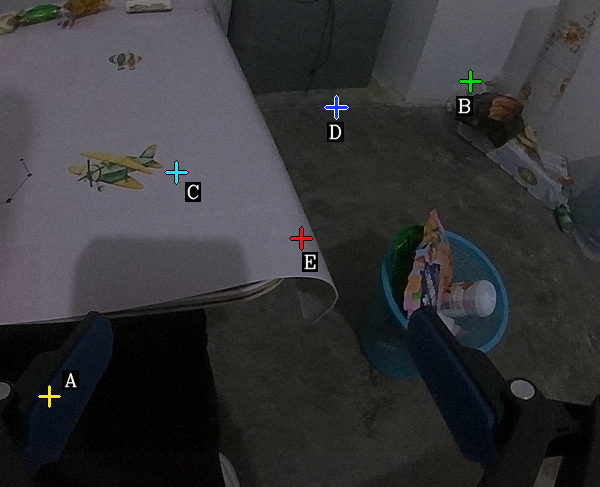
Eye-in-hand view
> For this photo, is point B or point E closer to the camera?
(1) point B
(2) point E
2
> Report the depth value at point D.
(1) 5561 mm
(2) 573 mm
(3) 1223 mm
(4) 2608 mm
3
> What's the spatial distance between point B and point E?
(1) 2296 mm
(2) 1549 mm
2
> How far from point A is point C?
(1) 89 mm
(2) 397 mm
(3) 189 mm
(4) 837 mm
3
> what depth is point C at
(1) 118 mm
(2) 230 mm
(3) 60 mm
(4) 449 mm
2
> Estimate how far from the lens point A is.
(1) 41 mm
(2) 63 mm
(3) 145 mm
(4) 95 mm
2
